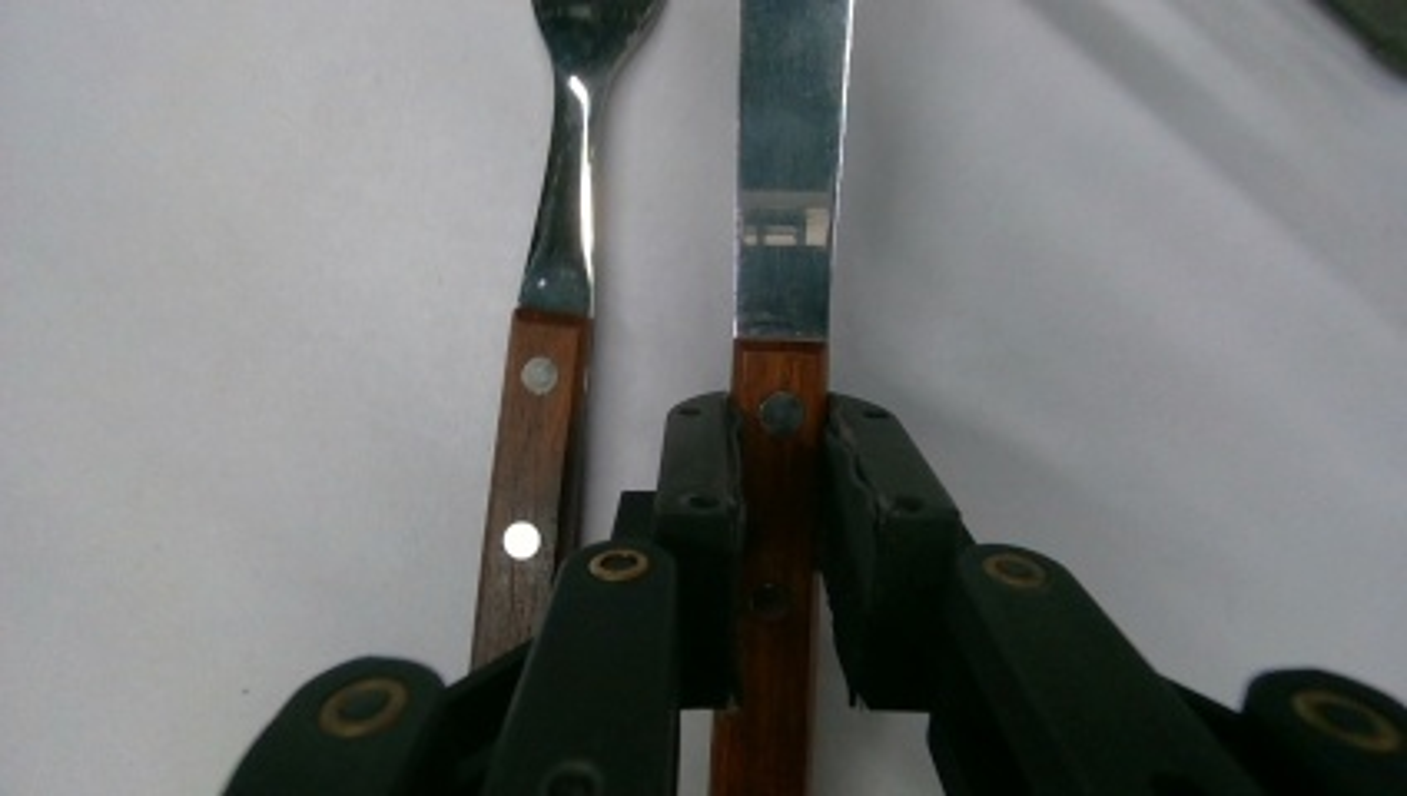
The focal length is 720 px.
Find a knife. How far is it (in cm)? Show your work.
Position in the image: (778, 661)
Endpoints: (732, 396), (825, 399)
Size in the image = sqrt((825 - 732)^2 + (399 - 396)^2) = 93 px
True size ≈ 1.2 cm
Depth = focal length * true size / size in the image = 720 * 1.2 / 93 = 9.3 cm
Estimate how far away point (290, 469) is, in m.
0.12
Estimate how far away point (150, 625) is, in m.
0.13
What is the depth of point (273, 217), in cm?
12.5
